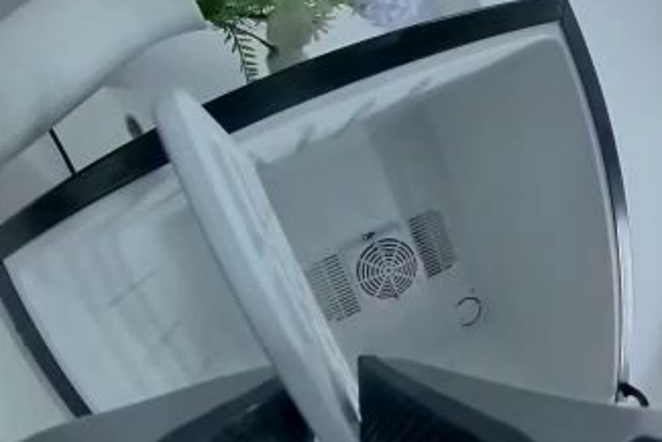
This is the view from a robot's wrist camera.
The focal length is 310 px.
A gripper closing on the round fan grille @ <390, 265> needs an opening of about 0.077 meters.
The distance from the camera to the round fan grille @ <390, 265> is 0.378 meters.
